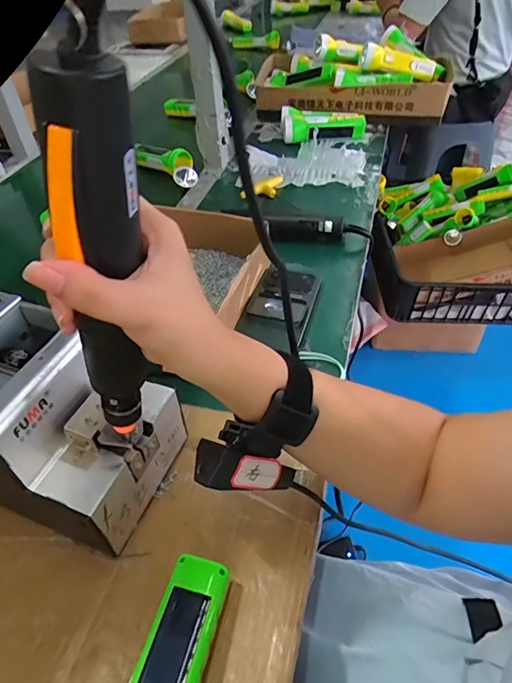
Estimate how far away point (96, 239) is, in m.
0.230
